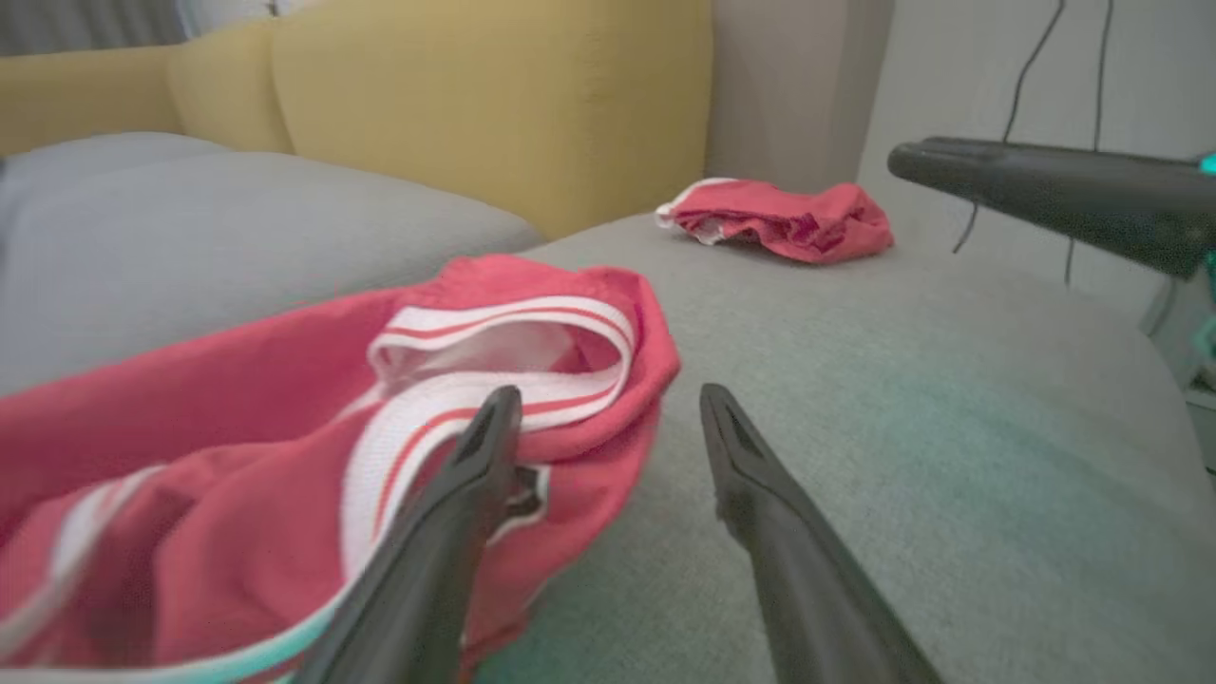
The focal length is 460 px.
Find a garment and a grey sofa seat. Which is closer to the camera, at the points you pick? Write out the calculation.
Garment: at (821, 229), depth ≈ 34.0 cm
Grey sofa seat: at (175, 236), depth ≈ 49.7 cm
Compare the depths: 34.0 < 49.7
Answer: garment
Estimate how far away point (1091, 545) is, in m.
0.161
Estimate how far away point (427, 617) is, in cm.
6.1
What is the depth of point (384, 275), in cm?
47.5
